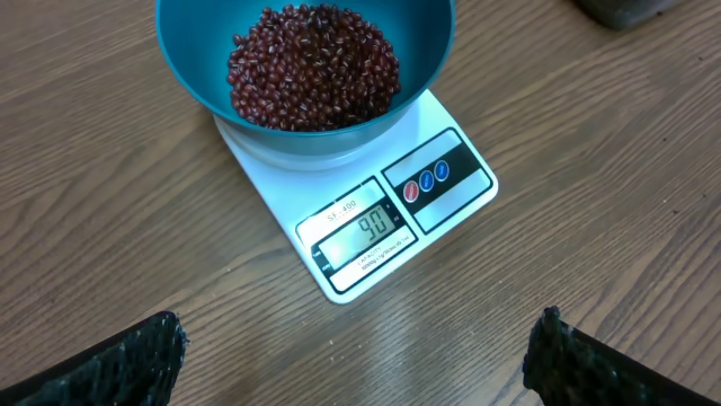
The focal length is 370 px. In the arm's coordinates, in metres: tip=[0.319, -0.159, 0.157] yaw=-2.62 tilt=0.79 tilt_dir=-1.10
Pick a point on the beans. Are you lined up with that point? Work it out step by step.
Beans: at (316, 62)
Where the gripper would land if lowered vertically: (347, 331)
Error right in the picture ≈ -0.026 m
Error up in the picture ≈ 0.175 m
Picture right, in the arm's axes = (cos(yaw), sin(yaw)) = (cos(-2.62), sin(-2.62)) = (-0.867, -0.498)
Picture up, in the arm's axes = (-sin(yaw), cos(yaw)) = (0.498, -0.867)
Move = error right × picture right + error up × picture up = -0.026 × (-0.867, -0.498) + 0.175 × (0.498, -0.867) = (0.110, -0.139) m
Target = tip + move = (0.319, -0.159) + (0.110, -0.139) = (0.429, -0.298) m
Length of the move = √(0.110² + (-0.139)²) = 0.177 m
Lined up (within 0.02 m)? 0.177 ≥ 0.02, so no
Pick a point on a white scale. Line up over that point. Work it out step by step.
White scale: at (294, 185)
Where the gripper would land if lowered vertically: (347, 331)
Error right in the picture ≈ -0.039 m
Error up in the picture ≈ 0.096 m
Picture right, in the arm's axes = (cos(yaw), sin(yaw)) = (cos(-2.62), sin(-2.62)) = (-0.867, -0.498)
Picture up, in the arm's axes = (-sin(yaw), cos(yaw)) = (0.498, -0.867)
Move = error right × picture right + error up × picture up = -0.039 × (-0.867, -0.498) + 0.096 × (0.498, -0.867) = (0.082, -0.064) m
Target = tip + move = (0.319, -0.159) + (0.082, -0.064) = (0.401, -0.223) m
Length of the move = √(0.082² + (-0.064)²) = 0.104 m
Lined up before the move (within 0.02 m)? 0.104 ≥ 0.02, so no
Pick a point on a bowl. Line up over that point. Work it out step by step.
Bowl: at (193, 56)
Where the gripper would land if lowered vertically: (347, 331)
Error right in the picture ≈ -0.097 m
Error up in the picture ≈ 0.155 m
Picture right, in the arm's axes = (cos(yaw), sin(yaw)) = (cos(-2.62), sin(-2.62)) = (-0.867, -0.498)
Picture up, in the arm's axes = (-sin(yaw), cos(yaw)) = (0.498, -0.867)
Move = error right × picture right + error up × picture up = -0.097 × (-0.867, -0.498) + 0.155 × (0.498, -0.867) = (0.161, -0.086) m
Target = tip + move = (0.319, -0.159) + (0.161, -0.086) = (0.480, -0.245) m
Length of the move = √(0.161² + (-0.086)²) = 0.183 m
Lined up before the move (within 0.02 m)? 0.183 ≥ 0.02, so no
